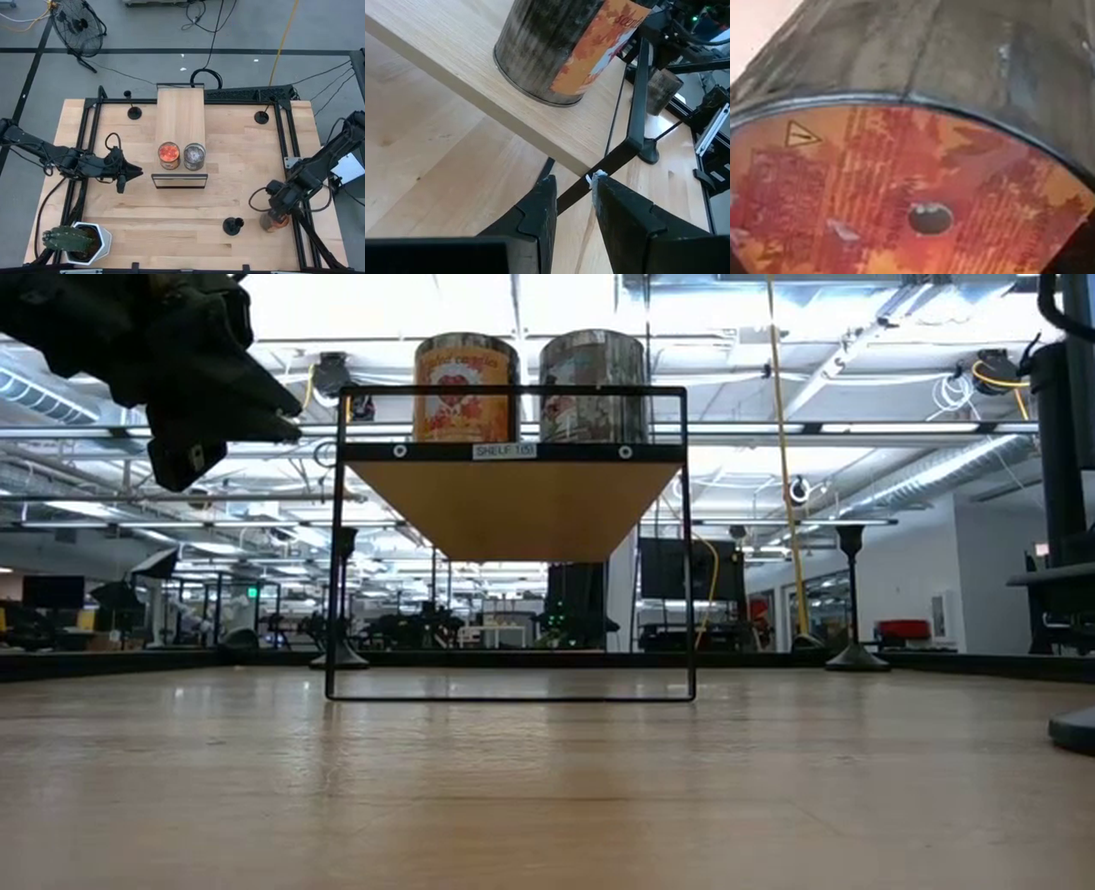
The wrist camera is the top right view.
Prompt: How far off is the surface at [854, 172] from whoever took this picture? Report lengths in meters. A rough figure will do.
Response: 0.12

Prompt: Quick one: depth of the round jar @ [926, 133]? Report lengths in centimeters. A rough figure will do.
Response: 11

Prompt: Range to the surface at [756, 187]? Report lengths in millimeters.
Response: 117

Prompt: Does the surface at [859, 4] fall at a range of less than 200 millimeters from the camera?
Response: yes

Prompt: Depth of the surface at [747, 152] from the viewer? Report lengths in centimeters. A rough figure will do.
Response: 11

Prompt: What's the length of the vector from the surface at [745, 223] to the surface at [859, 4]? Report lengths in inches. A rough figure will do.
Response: 2

